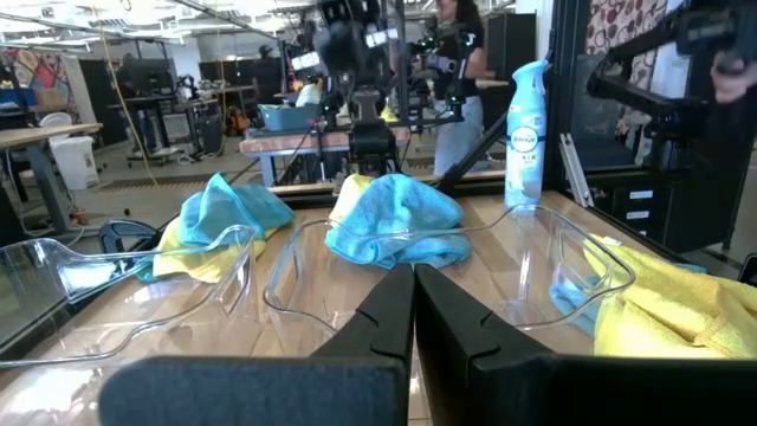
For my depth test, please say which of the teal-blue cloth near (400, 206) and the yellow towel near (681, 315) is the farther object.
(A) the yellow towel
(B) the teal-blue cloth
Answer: B
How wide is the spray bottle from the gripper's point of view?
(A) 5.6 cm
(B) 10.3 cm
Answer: A
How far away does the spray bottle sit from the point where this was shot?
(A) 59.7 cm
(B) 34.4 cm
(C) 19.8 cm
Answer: A
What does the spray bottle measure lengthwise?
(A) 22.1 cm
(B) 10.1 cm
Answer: A
